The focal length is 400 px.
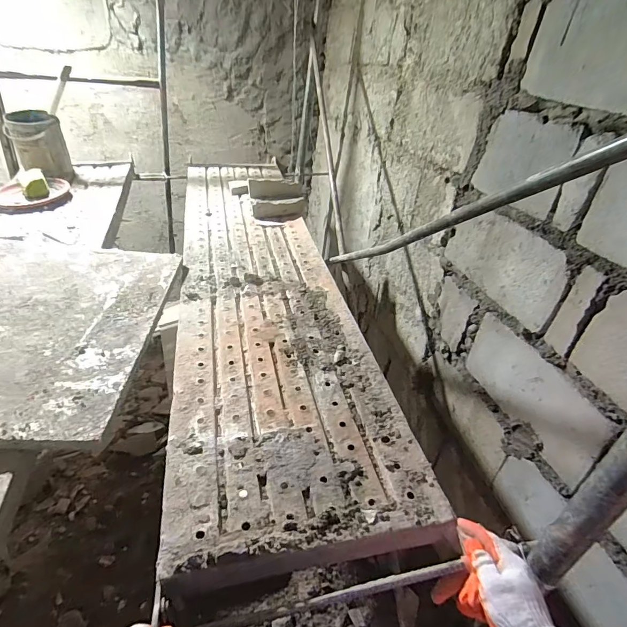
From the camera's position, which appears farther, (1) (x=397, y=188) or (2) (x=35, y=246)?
(1) (x=397, y=188)

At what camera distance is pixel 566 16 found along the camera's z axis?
2.560 feet

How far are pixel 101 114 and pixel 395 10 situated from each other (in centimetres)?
148.3

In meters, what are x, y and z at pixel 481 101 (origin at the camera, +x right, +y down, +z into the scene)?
(0.420, -0.530, 1.007)

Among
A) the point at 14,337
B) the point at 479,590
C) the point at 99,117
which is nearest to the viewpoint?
the point at 479,590

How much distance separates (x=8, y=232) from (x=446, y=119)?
1.323m

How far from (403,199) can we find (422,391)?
66.3 centimetres

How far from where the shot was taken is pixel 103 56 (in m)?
1.895

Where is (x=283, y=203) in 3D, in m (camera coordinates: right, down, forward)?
(-0.103, -0.382, 1.398)

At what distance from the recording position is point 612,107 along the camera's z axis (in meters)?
0.714

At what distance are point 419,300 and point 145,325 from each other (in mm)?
864

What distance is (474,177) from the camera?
1053 millimetres

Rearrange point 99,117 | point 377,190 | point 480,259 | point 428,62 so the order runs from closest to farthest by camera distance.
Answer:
point 480,259
point 428,62
point 377,190
point 99,117

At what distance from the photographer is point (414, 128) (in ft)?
4.245

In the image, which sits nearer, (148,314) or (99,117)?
(148,314)

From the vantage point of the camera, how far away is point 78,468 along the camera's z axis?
4.978 ft

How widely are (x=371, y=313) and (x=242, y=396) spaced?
1.065 metres

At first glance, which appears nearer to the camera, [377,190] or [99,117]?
[377,190]

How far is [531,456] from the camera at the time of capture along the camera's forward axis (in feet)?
2.978

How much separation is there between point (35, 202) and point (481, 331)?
1.531 m

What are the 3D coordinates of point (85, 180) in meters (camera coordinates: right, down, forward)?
(-0.894, -0.521, 1.576)

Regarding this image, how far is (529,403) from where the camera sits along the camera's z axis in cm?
90.3

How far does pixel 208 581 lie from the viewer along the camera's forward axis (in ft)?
1.587
